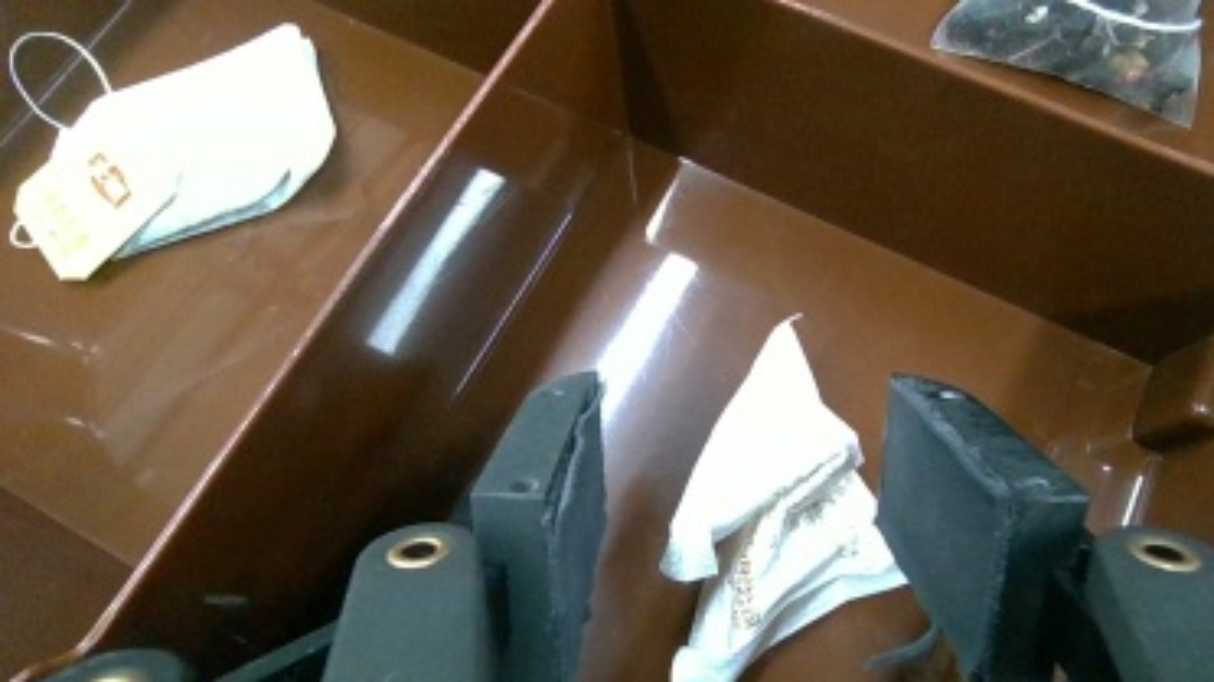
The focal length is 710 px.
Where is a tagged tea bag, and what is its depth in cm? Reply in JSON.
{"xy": [200, 138], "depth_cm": 14.6}
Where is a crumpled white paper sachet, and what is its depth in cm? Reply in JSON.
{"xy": [775, 504], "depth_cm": 10.6}
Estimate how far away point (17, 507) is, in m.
0.128
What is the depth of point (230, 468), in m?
0.087
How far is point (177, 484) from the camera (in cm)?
13.2
